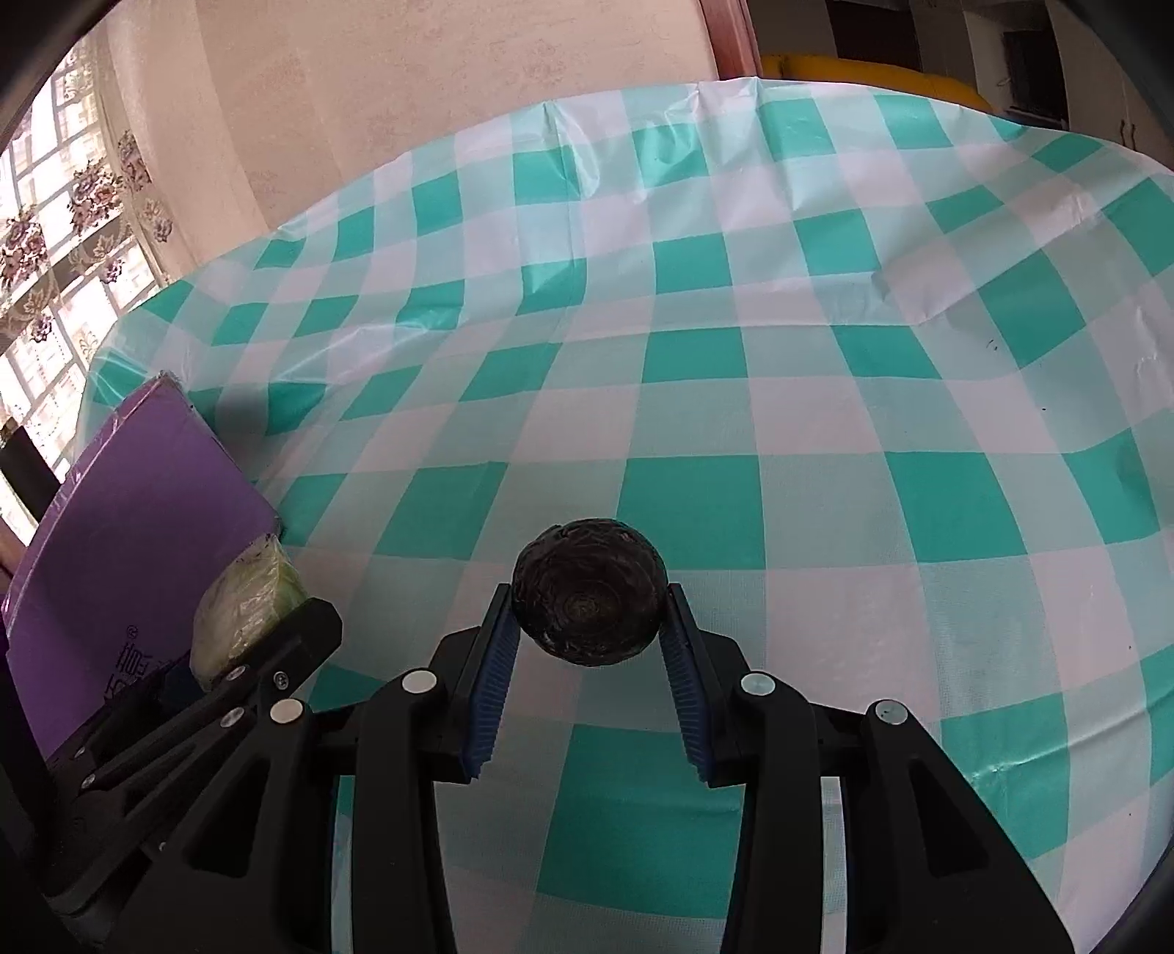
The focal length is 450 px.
How much is the width of the dark round fruit near (588, 601)?
approximately 3.9 centimeters
Estimate depth: the dark round fruit near (588, 601).
approximately 10.8 centimeters
